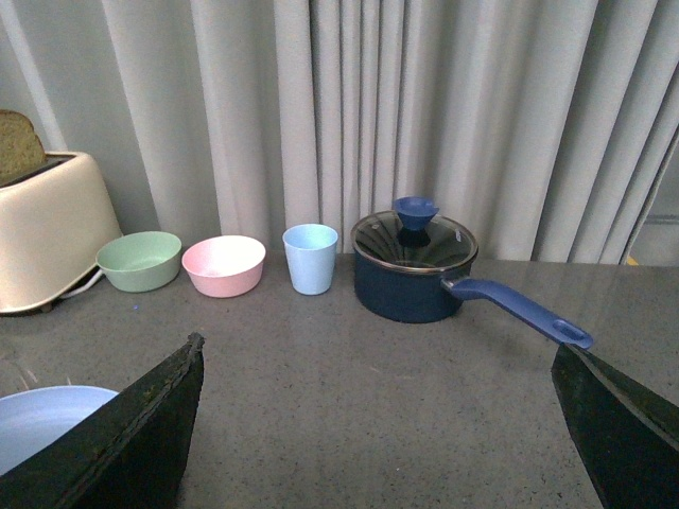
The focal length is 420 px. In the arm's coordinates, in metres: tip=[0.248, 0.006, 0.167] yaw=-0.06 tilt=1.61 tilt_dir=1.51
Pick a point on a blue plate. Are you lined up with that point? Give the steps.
Blue plate: at (42, 419)
Where the gripper would land, going straight down: below the image
Offset right in the image: about -0.289 m
Offset up in the image: about 0.194 m
Image right, in the arm's axes = (cos(yaw), sin(yaw)) = (cos(-0.06), sin(-0.06)) = (0.998, -0.060)
Image up, in the arm's axes = (-sin(yaw), cos(yaw)) = (0.060, 0.998)
Move = offset right * image right + offset up * image up = -0.289 * (0.998, -0.060) + 0.194 * (0.060, 0.998) = (-0.277, 0.211) m
Target = tip + move = (0.248, 0.006) + (-0.277, 0.211) = (-0.029, 0.217) m
Distance to move = sqrt((-0.277)^2 + 0.211^2) = 0.348 m
Lined up (within 0.02 m)? 0.348 >= 0.02, so no
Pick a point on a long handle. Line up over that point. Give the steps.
Long handle: at (520, 311)
Where the gripper would land, going straight down: below the image
Offset right in the image: about 0.171 m
Offset up in the image: about 0.280 m
Image right, in the arm's axes = (cos(yaw), sin(yaw)) = (cos(-0.06), sin(-0.06)) = (0.998, -0.060)
Image up, in the arm's axes = (-sin(yaw), cos(yaw)) = (0.060, 0.998)
Move = offset right * image right + offset up * image up = 0.171 * (0.998, -0.060) + 0.280 * (0.060, 0.998) = (0.187, 0.269) m
Target = tip + move = (0.248, 0.006) + (0.187, 0.269) = (0.435, 0.275) m
Distance to move = sqrt(0.187^2 + 0.269^2) = 0.328 m
Lined up before moving (within 0.02 m)? 0.328 >= 0.02, so no
